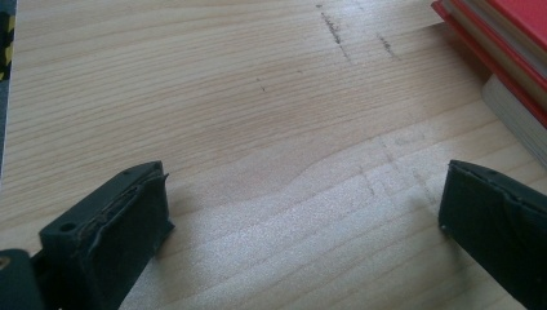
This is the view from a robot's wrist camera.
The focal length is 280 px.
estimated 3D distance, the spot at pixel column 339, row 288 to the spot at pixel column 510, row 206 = 5.1 centimetres
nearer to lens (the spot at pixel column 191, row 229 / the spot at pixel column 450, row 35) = The spot at pixel column 191, row 229
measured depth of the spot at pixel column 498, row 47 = 10.5 centimetres
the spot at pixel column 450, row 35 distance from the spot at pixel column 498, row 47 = 3.5 centimetres
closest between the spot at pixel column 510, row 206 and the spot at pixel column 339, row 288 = The spot at pixel column 510, row 206
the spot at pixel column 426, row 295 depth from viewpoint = 8.5 centimetres
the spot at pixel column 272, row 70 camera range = 12.6 centimetres
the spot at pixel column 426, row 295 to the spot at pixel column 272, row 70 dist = 10.2 centimetres
